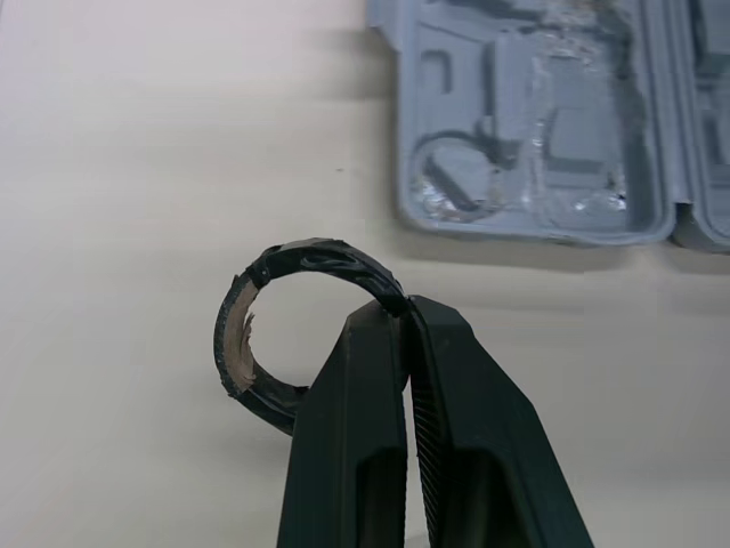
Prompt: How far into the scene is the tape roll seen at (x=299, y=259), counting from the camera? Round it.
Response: 3 in

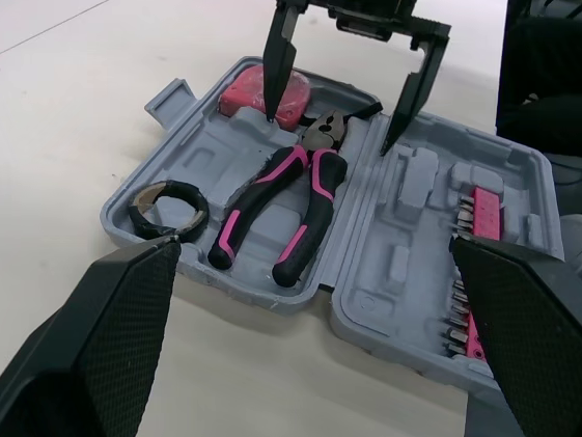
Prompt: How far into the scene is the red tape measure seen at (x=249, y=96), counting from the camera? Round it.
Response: 12 in

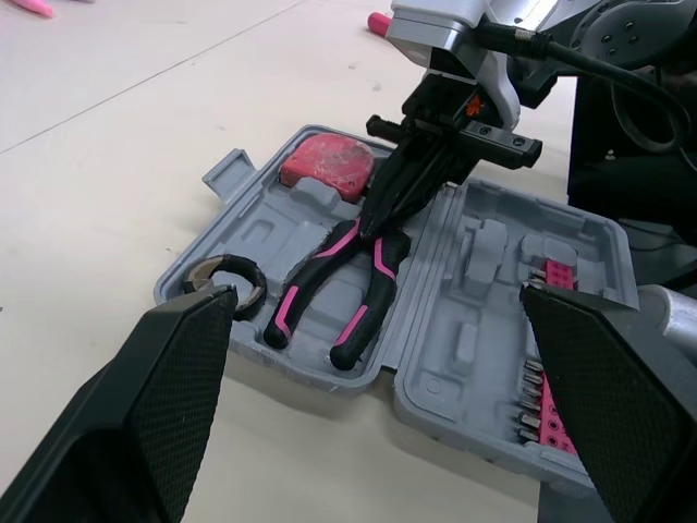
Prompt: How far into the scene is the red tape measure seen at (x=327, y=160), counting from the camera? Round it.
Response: 12 in

